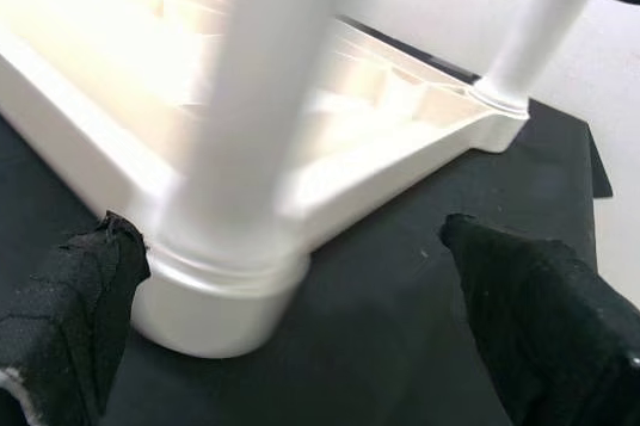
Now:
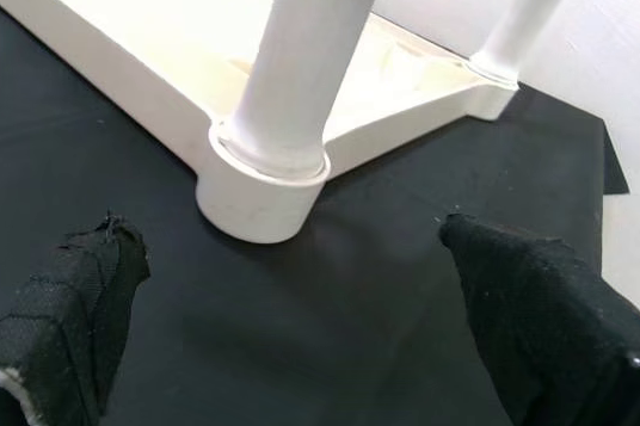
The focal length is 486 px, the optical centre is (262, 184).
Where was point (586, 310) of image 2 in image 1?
on the gripper
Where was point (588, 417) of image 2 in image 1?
on the gripper
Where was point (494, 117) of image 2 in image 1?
[503, 149]
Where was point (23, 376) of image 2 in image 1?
on the gripper
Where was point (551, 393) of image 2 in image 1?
on the gripper
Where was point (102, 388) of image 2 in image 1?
on the gripper
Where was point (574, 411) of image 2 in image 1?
on the gripper
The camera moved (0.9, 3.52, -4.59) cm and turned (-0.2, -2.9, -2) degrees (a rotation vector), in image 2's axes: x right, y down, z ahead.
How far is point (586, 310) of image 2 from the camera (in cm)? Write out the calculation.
In image 1: it moves with the camera, so can't triangulate
Depth ≈ 6.4 cm
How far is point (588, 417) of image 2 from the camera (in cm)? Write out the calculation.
In image 1: it moves with the camera, so can't triangulate
Depth ≈ 6.0 cm
